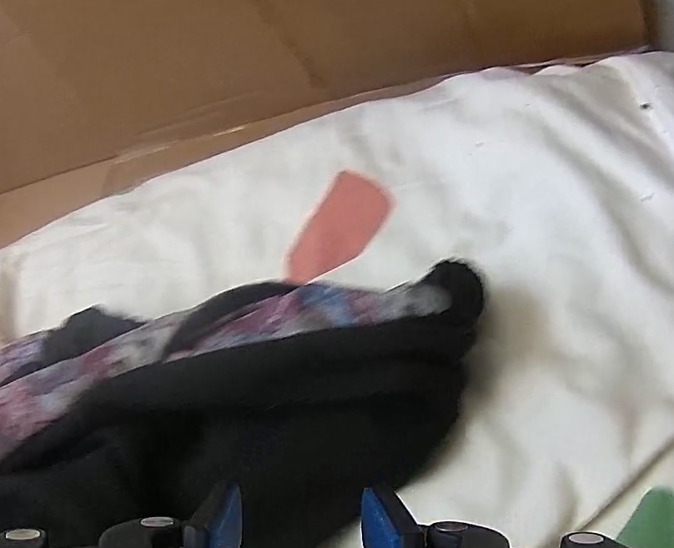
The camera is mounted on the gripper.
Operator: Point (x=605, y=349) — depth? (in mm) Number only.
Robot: 239
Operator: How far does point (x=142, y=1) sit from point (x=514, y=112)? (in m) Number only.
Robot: 0.264
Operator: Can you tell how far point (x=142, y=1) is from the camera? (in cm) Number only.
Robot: 39.0
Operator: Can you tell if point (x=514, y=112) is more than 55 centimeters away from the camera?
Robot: No
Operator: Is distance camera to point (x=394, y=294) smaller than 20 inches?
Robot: Yes
